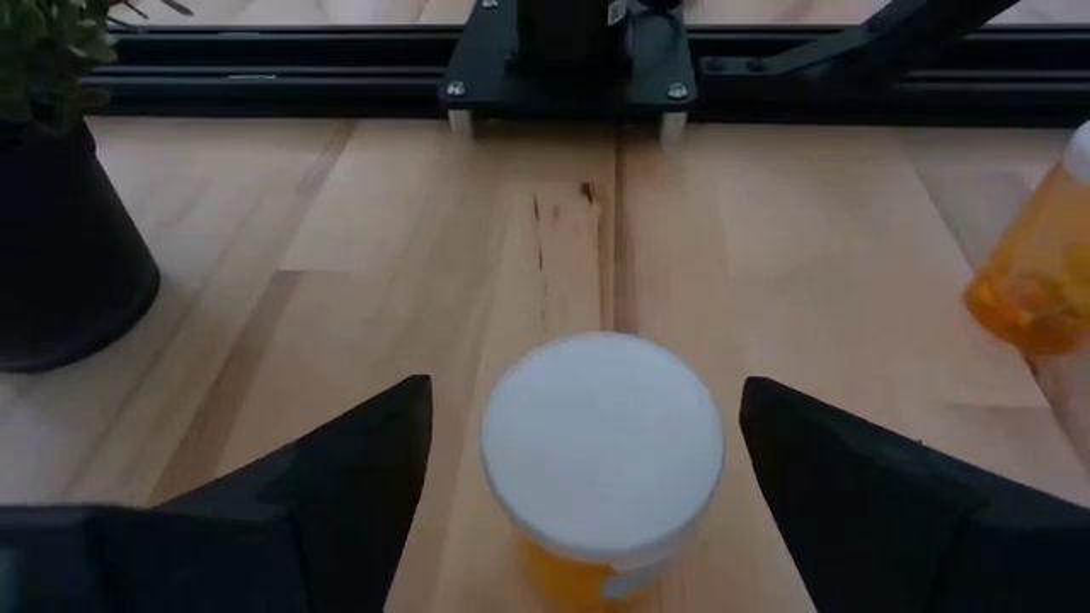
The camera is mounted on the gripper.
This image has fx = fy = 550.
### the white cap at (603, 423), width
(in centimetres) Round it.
4cm

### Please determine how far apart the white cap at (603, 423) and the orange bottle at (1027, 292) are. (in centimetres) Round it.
17cm

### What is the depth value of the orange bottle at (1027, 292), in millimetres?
179mm

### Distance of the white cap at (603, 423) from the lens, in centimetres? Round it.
10cm

